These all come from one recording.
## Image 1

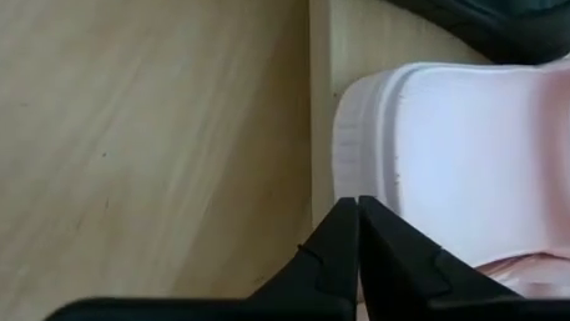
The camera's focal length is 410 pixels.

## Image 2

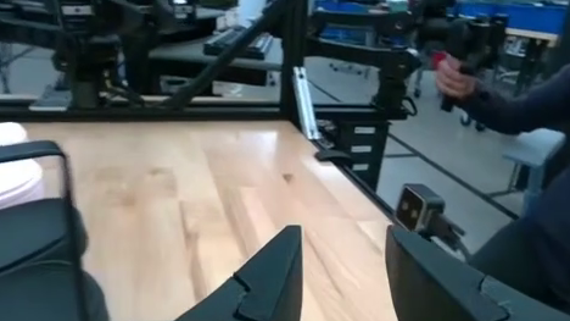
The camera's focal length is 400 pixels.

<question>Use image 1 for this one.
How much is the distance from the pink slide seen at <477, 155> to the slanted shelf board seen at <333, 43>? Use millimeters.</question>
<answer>76 millimeters</answer>
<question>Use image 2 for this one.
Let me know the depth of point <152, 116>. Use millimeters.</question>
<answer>729 millimeters</answer>
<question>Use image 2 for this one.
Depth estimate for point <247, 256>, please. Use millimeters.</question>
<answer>372 millimeters</answer>
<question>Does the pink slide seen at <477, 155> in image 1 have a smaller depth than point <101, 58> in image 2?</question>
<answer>yes</answer>
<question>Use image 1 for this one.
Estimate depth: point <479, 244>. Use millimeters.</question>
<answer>160 millimeters</answer>
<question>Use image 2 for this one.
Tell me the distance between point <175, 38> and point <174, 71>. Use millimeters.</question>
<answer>149 millimeters</answer>
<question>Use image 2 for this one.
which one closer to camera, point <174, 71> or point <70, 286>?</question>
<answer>point <70, 286></answer>
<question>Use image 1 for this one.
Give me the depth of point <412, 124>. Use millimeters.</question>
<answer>137 millimeters</answer>
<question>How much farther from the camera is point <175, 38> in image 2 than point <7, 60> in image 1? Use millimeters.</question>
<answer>1023 millimeters</answer>
